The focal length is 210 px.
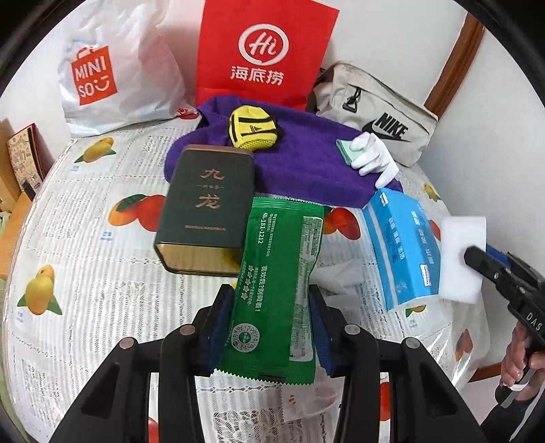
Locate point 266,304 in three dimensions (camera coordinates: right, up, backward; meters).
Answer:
(-0.002, -0.037, -0.111)

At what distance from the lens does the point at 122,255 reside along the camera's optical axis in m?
0.181

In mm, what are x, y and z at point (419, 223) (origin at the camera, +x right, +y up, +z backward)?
(201, 18, -228)

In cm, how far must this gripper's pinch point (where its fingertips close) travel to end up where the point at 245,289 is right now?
2.0

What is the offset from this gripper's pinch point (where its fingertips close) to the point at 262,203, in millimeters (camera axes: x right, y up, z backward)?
(-5, 59, -23)

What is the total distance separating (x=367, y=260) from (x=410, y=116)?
0.402 meters

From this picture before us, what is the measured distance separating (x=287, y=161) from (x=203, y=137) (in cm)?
13.1

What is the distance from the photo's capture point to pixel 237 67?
0.928ft

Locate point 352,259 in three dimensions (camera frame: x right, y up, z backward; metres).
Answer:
(0.105, -0.028, -0.248)

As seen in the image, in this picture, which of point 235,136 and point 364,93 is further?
point 364,93

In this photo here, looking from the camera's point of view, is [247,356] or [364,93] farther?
[364,93]

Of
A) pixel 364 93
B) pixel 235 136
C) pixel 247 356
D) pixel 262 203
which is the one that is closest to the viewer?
pixel 247 356

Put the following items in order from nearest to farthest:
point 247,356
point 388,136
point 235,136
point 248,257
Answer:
point 247,356 < point 248,257 < point 235,136 < point 388,136

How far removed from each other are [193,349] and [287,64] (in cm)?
41.9

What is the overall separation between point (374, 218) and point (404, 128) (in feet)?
1.009

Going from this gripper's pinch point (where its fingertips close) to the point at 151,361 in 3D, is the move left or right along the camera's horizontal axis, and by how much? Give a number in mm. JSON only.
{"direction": "left", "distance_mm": 46}

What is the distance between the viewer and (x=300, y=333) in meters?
0.100

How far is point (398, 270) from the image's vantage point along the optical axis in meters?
0.209

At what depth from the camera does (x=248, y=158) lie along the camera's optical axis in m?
0.204

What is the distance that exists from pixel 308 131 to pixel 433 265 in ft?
1.088

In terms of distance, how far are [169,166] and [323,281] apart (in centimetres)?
22.3

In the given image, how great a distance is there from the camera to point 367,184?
1.086 feet

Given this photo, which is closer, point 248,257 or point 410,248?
point 248,257

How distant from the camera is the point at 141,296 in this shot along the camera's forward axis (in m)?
0.167

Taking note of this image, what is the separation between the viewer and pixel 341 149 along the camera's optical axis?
36.8 centimetres

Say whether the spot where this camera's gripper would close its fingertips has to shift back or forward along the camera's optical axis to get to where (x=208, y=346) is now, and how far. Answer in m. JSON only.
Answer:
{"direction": "back", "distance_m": 0.060}

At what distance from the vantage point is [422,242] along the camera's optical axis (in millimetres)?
211
